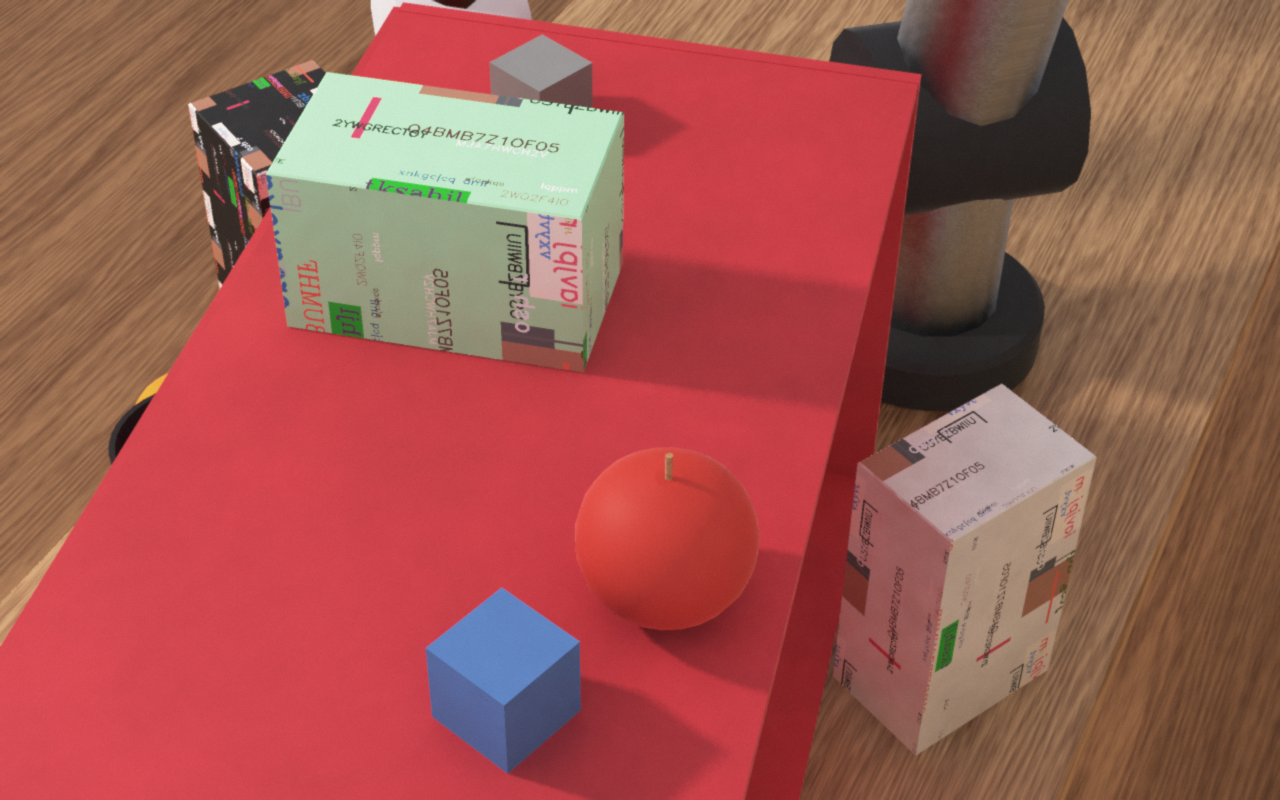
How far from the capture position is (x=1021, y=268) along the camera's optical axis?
1.198 m

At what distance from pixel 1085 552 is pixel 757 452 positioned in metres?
0.384

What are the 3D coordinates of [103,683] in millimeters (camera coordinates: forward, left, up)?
(669, 177, -93)

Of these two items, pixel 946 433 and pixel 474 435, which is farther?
pixel 946 433

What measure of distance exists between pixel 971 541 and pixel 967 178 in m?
0.250

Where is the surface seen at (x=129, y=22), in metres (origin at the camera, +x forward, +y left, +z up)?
(2.909, 0.732, 0.541)

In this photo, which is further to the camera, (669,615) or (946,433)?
(946,433)

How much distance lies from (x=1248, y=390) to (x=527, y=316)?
1757 millimetres

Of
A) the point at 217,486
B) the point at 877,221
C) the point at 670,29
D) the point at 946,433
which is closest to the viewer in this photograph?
the point at 217,486

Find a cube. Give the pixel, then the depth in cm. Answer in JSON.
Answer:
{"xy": [504, 679], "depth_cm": 62.8}

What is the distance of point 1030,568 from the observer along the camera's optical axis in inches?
36.99

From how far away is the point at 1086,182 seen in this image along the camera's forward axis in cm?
132.0

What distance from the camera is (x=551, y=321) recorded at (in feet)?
2.523

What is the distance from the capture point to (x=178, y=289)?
2472mm

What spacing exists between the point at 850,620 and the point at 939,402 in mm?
213

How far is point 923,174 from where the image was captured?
1051 mm

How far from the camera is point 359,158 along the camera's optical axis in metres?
0.757

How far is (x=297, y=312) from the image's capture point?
0.795m
